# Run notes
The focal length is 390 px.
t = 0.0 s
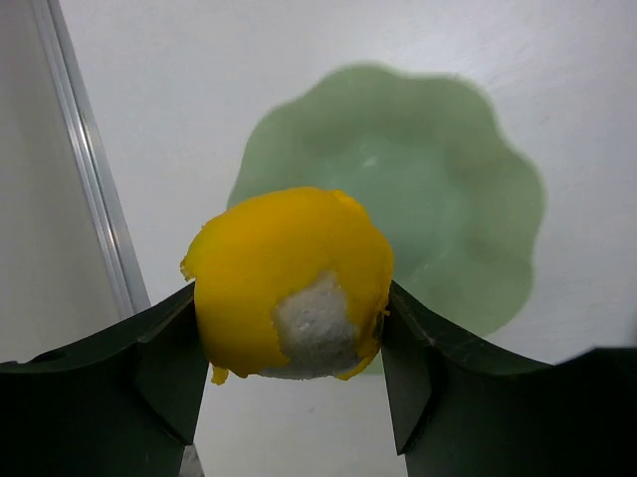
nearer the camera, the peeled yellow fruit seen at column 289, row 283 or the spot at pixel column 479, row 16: the peeled yellow fruit seen at column 289, row 283
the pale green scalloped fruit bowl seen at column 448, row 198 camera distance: 12.3 inches
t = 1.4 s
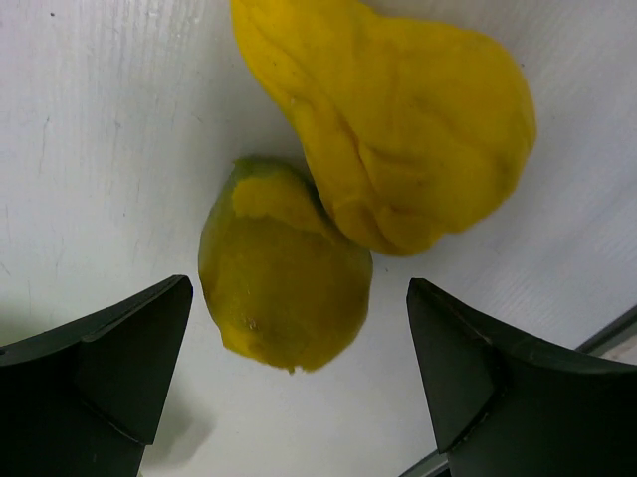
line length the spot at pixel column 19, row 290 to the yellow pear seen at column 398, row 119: 8.0 inches
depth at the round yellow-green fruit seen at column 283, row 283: 4.7 inches
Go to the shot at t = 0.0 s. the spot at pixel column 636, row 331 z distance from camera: 12.0 inches
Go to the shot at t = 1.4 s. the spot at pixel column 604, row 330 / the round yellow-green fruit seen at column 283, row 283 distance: 8.2 inches
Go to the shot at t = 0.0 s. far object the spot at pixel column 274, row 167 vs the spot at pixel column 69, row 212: the spot at pixel column 69, row 212
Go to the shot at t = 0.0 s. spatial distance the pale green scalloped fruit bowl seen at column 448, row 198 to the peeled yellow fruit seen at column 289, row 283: 9.5 inches
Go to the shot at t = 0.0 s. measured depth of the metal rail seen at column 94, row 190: 17.4 inches
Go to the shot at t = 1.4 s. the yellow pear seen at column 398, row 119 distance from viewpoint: 3.4 inches
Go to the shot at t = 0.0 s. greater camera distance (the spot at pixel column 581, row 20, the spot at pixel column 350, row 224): the spot at pixel column 581, row 20
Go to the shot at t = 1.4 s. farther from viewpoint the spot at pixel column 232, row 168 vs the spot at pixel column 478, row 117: the spot at pixel column 232, row 168
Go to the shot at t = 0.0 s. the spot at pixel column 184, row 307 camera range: 4.4 inches
